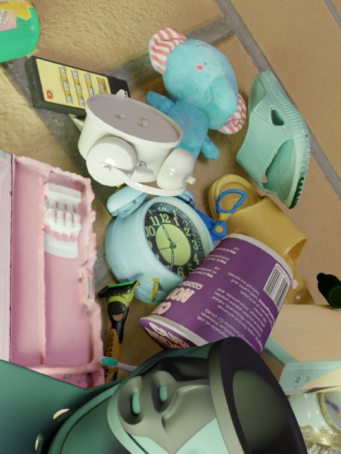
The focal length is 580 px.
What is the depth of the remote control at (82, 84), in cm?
66.0
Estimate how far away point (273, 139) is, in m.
0.798
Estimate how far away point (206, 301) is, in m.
0.513
